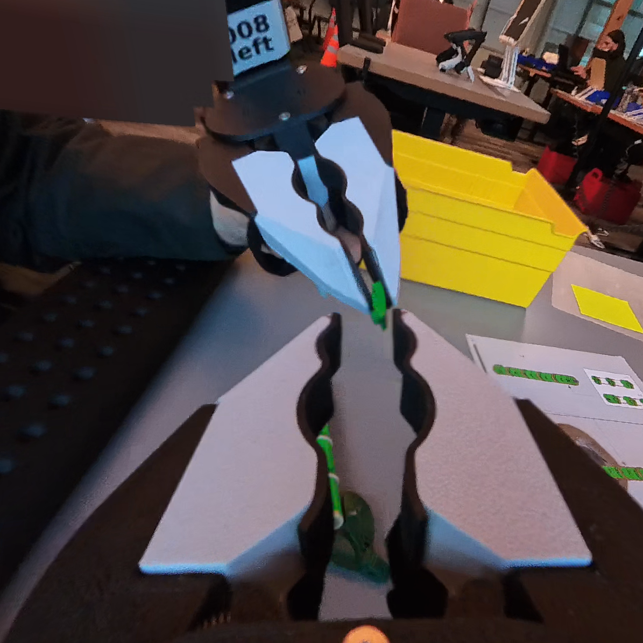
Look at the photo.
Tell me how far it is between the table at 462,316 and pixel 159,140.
30.5 cm
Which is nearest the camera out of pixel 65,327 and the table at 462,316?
pixel 65,327
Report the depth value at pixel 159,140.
36.9 cm
